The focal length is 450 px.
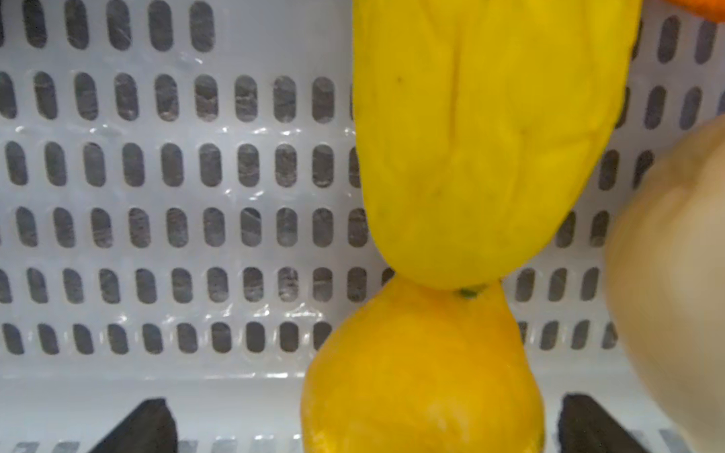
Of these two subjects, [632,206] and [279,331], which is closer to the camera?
[632,206]

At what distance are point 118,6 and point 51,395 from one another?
112 millimetres

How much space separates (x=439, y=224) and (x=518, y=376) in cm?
3.7

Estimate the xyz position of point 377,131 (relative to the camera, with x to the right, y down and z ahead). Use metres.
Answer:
(0.003, -0.015, 0.076)

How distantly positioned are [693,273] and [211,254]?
0.370 feet

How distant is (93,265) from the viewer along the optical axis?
12.9 centimetres

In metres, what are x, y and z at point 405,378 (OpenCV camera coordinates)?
(0.008, 0.026, 0.088)

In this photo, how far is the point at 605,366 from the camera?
5.94 inches

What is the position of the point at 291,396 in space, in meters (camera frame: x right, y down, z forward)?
(-0.023, 0.049, 0.149)

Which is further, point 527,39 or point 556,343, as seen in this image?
point 556,343

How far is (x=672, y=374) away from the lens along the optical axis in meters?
0.093

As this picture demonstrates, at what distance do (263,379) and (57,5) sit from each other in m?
0.111

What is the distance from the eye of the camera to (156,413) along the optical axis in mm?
93

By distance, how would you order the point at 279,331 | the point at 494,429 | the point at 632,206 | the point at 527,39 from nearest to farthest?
the point at 527,39
the point at 494,429
the point at 632,206
the point at 279,331

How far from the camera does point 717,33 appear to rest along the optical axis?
11.4 cm

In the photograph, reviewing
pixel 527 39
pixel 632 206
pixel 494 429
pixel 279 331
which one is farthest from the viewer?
pixel 279 331

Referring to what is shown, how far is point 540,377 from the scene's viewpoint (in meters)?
0.151

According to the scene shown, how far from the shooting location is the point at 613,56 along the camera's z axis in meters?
0.068

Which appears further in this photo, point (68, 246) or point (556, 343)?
point (556, 343)

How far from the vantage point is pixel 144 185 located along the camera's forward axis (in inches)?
4.75

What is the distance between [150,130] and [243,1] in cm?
4.0

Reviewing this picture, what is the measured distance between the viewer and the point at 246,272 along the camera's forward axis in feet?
0.433

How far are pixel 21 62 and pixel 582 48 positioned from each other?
0.125 m
